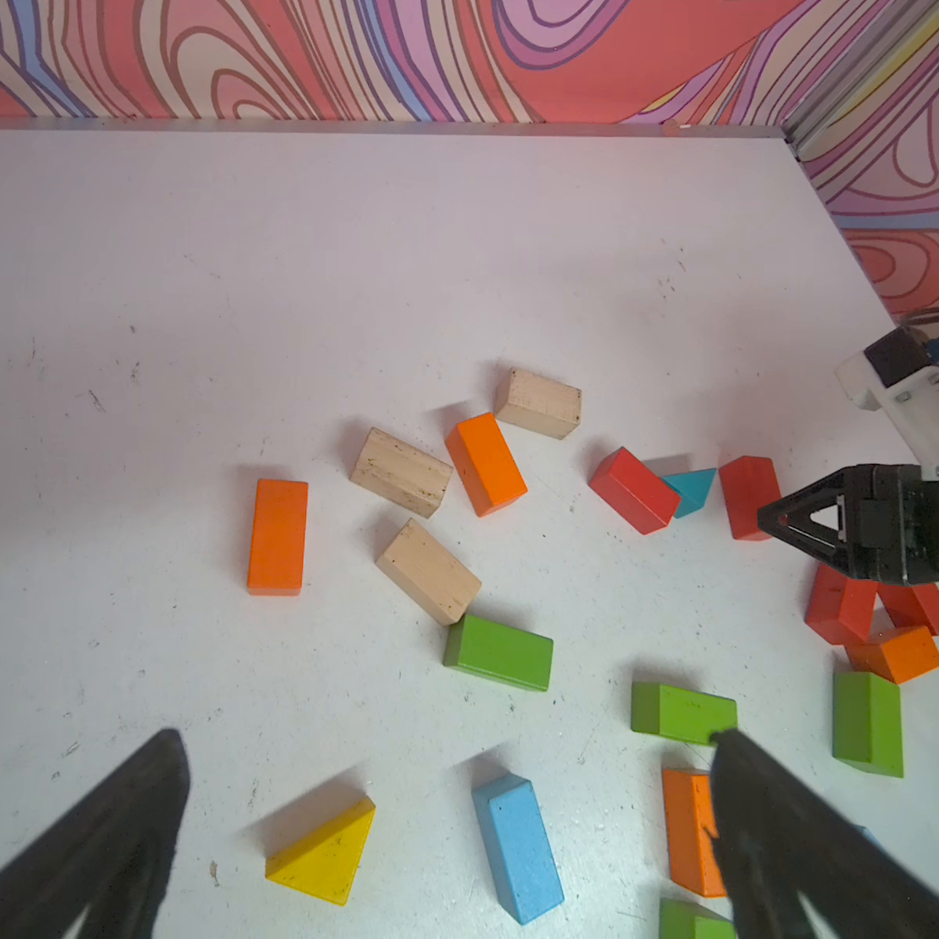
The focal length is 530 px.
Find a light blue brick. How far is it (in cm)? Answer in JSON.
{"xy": [529, 891], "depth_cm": 27.9}
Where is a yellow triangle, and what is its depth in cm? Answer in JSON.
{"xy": [315, 865], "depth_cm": 25.7}
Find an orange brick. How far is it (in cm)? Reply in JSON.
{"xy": [685, 787], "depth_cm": 33.0}
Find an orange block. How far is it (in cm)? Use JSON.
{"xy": [278, 530], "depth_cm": 30.2}
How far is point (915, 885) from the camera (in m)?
0.062
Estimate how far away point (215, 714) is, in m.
0.288
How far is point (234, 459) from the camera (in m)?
0.337
